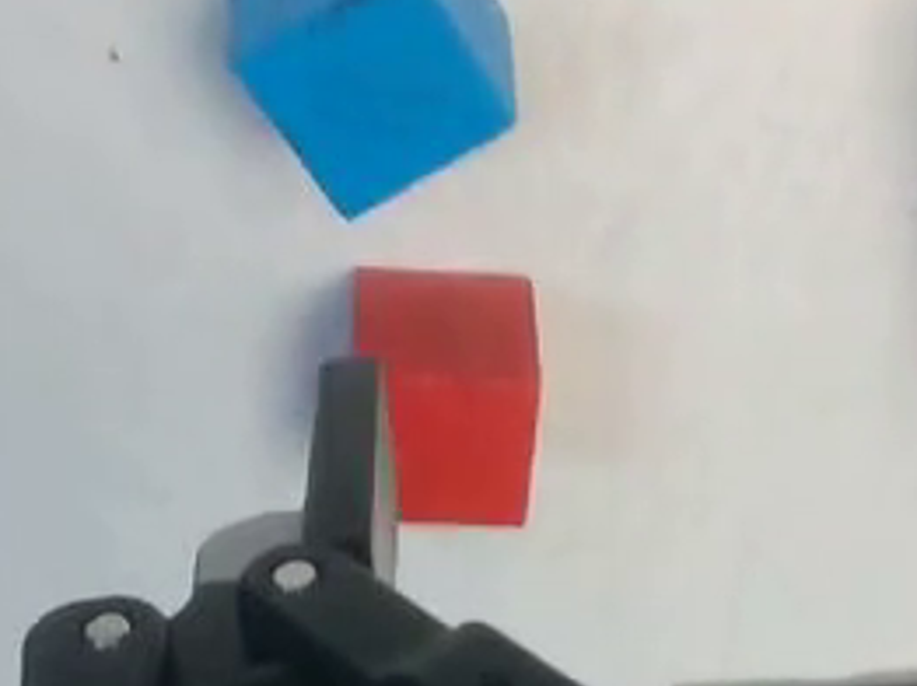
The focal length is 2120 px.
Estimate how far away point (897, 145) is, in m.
0.55
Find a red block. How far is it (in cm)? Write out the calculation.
Pixel: (446, 334)
Edge pixels: (446, 274), (446, 523)
Size in the image = 523 - 274 = 249 px
True size ≈ 6.7 cm
Distance from the camera = focal length × true size / size in the image = 2120 × 6.7 / 249 = 57.0 cm
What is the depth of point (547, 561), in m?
0.65
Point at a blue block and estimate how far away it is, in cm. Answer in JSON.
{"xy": [369, 43], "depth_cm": 47.7}
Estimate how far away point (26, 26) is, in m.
0.53
